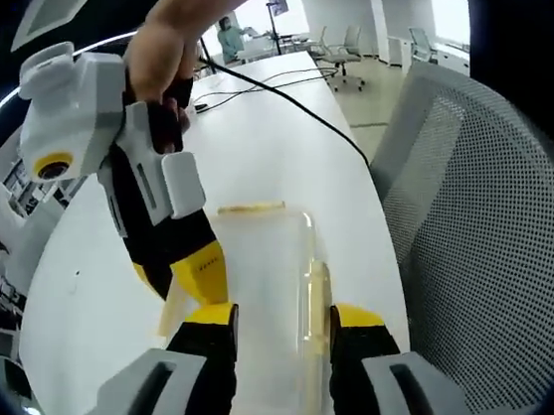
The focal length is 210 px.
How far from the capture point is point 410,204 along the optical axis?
23.4cm

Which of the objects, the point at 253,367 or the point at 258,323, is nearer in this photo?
the point at 253,367

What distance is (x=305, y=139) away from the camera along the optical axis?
0.371 meters

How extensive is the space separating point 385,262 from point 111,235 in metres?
0.476

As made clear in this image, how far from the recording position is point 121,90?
75 mm

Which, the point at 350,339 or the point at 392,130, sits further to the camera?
the point at 392,130

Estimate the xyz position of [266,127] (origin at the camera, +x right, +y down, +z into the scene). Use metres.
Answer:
(-0.025, -0.177, 0.444)

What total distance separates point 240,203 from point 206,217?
0.629 feet

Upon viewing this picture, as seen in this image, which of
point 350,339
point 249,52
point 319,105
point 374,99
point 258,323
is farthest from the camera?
point 249,52

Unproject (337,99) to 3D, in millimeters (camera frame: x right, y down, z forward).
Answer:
(764, -1383, 2364)

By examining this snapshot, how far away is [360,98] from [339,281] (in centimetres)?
273.7

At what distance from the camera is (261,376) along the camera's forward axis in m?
0.142

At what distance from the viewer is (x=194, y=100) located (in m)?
0.883

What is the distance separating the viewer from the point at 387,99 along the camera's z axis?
2150mm

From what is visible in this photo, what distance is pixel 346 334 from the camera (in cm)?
7.7

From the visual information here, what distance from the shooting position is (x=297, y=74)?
0.741m

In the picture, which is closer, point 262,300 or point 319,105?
point 262,300

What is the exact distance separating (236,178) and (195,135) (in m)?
0.294

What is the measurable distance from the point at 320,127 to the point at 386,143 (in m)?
0.177

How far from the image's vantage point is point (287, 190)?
29.1 cm

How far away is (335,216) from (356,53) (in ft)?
10.324

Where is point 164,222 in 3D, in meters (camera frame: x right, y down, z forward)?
(-0.055, 0.007, 0.093)

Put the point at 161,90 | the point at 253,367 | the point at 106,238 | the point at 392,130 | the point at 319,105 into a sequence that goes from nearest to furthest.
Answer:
the point at 161,90 → the point at 253,367 → the point at 392,130 → the point at 106,238 → the point at 319,105
